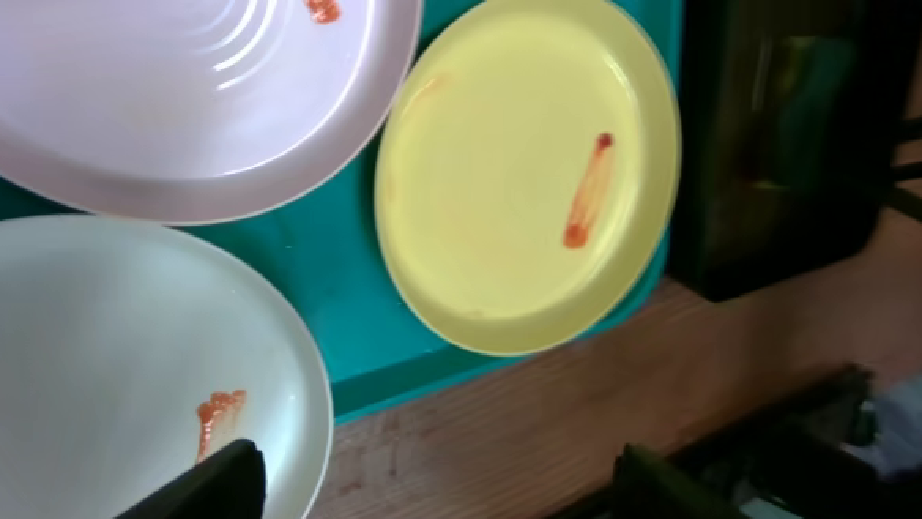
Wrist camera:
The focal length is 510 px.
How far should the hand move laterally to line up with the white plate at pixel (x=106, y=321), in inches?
5 left
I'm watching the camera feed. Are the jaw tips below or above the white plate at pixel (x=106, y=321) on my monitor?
Below.
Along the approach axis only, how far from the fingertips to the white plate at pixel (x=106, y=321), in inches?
4
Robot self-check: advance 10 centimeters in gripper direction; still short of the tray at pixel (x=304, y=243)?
Yes.
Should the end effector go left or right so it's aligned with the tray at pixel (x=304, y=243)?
left
